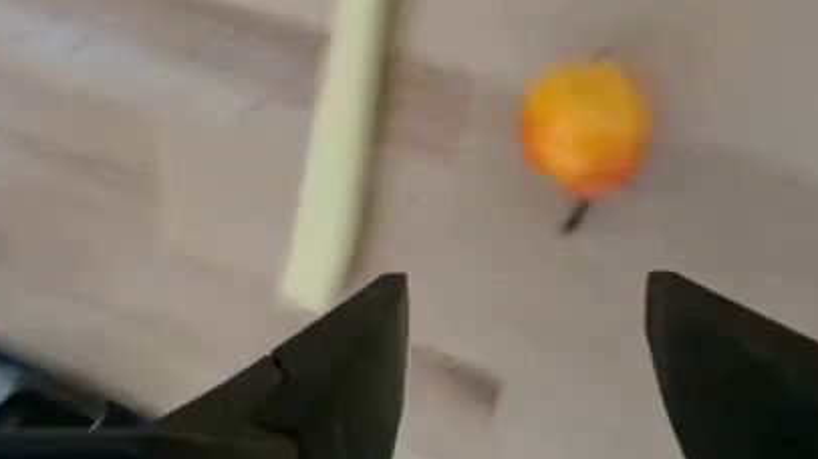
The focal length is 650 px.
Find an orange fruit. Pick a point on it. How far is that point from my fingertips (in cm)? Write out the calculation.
Where the fingertips would meet: at (525, 294), depth ≈ 10.9 cm
Orange fruit: at (587, 119), depth ≈ 14.3 cm
Forward = object depth - fingertip depth = 14.3 - 10.9 = 3.4 cm
Right of the fingertips ≈ 1.7 cm
Down from the fingertips ≈ -3.3 cm
Distance = sqrt(forward^2 + right^2 + down^2) = sqrt(3.4^2 + 1.7^2 + (-3.3)^2) = 5.0 cm
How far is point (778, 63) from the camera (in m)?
0.149
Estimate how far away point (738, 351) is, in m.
0.075
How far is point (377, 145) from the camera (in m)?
0.194
